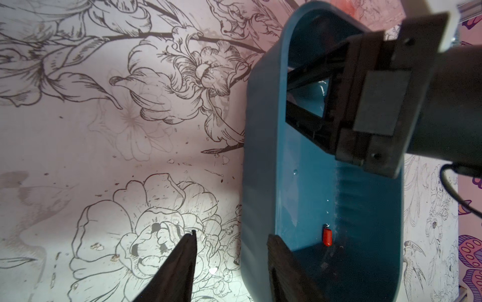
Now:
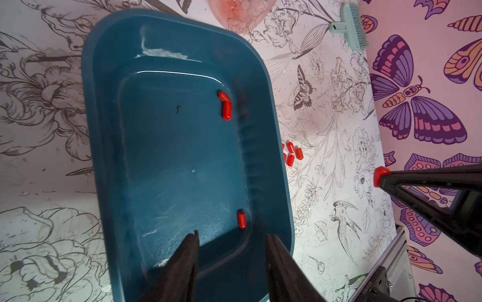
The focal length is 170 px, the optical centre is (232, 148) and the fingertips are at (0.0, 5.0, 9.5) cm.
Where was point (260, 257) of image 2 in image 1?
[350, 288]
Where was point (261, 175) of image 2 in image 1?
[361, 195]
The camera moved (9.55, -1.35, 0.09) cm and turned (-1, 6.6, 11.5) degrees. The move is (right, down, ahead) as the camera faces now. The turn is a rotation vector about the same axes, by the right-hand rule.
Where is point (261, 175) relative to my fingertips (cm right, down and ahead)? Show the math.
Same point in image 1: (361, 195)
Lens distortion: small
With the camera's turn undone = (361, 195) rotated by (1, -6.6, -11.5) degrees = (338, 166)
Disparity in x = 338 - 261 = 77 px
Pixels from centre = 338 - 232 = 106 px
Depth = (focal length * move right - pixels from centre * move ahead) / disparity = (170 * 9.55 - 106 * 0.09) / 77 = (1623.5 - 9.54) / 77 = 1613.96 / 77 = 21.0 cm
Right of the camera: about 3.6 cm
Down from the camera: about 3.1 cm
From the fingertips = (right, down, depth) - fingertips = (3.6, 3.1, 21.0) - (0.0, 5.0, 9.5) = (3.6, -1.9, 11.5) cm
Is that point where the fingertips would close? no
